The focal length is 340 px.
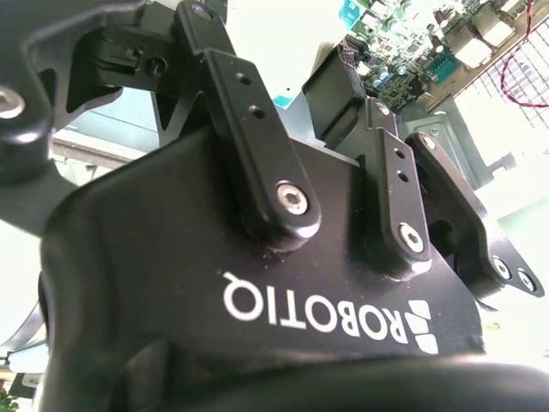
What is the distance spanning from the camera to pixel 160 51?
111mm

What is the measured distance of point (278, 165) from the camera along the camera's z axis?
3.03 inches

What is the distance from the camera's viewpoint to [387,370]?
0.062 m

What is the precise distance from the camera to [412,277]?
8.9 centimetres

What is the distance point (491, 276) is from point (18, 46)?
136 millimetres

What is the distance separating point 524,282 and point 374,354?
0.221 ft

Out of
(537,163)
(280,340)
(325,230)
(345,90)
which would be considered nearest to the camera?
(280,340)

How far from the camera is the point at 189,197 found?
71mm

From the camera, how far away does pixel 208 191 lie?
0.075m

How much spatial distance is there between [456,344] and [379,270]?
2.6 cm

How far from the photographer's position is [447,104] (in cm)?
29.5

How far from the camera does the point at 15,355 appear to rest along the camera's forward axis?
0.939ft

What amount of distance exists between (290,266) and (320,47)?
11.8 centimetres

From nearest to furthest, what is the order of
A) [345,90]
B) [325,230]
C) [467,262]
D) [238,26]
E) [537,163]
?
1. [325,230]
2. [467,262]
3. [238,26]
4. [345,90]
5. [537,163]

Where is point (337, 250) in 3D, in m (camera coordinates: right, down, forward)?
(0.016, 0.011, 0.082)

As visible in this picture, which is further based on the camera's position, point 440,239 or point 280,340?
point 440,239

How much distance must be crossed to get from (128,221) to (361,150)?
0.084 metres

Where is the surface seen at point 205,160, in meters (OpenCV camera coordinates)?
(-0.016, -0.010, 0.080)

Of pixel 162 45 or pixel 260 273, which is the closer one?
pixel 260 273

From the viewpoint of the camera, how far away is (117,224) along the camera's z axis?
0.062 meters

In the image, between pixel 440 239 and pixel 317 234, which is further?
pixel 440 239

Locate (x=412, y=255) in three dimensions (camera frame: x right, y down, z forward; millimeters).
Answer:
(33, 12, 80)
